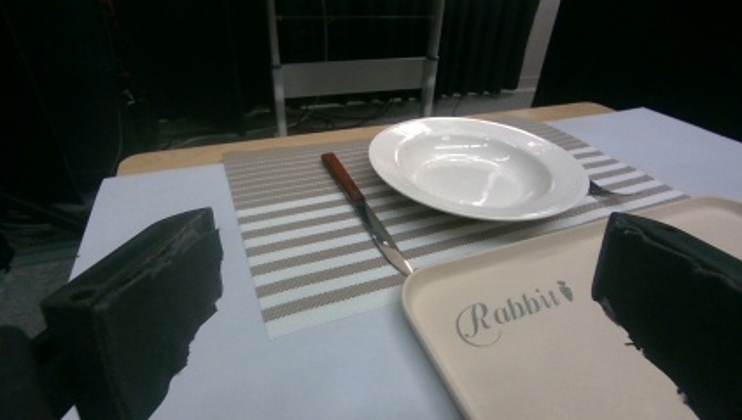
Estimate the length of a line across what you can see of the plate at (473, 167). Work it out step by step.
True size ≈ 20.6 cm
Edge pixels: (369, 151), (586, 187)
Apparent size = √((586 - 369)² + (187 - 151)²) = 220 px
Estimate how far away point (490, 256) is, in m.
0.30
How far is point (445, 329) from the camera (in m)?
0.25
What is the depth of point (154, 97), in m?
1.74
